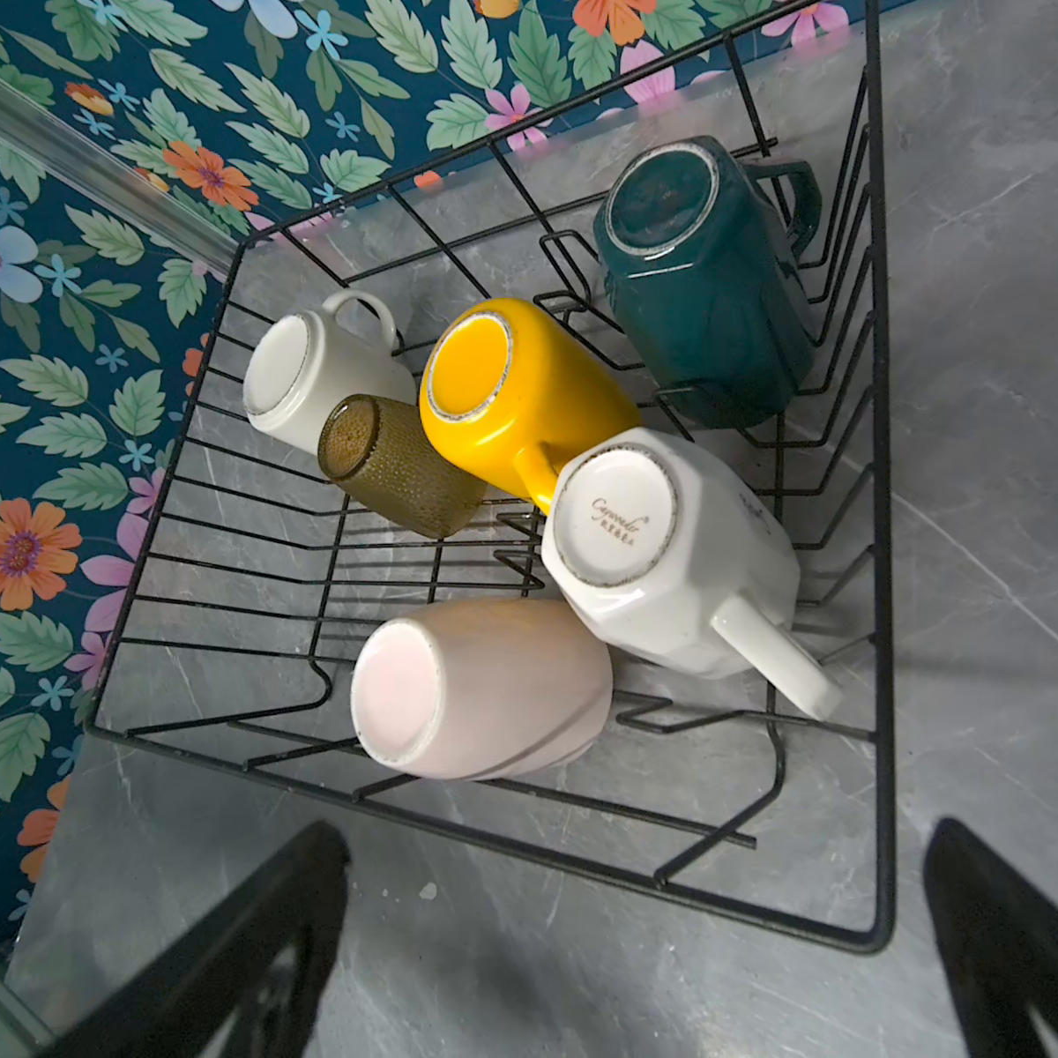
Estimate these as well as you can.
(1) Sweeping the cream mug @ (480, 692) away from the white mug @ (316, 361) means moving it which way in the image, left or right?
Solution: Right.
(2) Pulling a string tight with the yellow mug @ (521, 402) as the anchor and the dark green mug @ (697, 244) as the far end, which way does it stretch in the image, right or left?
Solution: Right.
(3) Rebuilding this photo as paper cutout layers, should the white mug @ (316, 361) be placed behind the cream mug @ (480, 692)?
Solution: Yes.
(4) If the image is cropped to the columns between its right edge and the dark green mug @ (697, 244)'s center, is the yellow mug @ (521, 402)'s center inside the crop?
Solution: No.
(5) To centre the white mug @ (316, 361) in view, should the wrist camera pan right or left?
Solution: Left.
